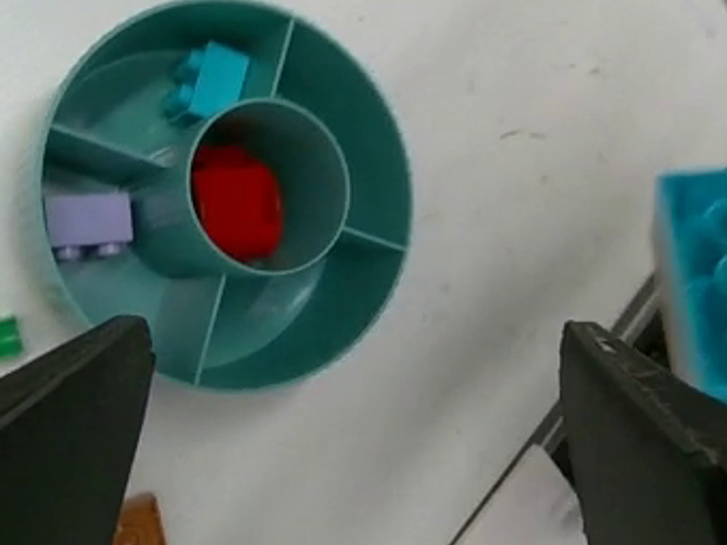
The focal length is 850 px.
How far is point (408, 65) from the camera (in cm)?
46.9
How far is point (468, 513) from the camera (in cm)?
47.7
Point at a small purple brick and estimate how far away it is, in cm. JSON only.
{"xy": [84, 219], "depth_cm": 31.9}
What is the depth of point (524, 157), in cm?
50.9
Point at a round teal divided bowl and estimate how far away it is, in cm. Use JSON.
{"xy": [236, 322], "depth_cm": 38.9}
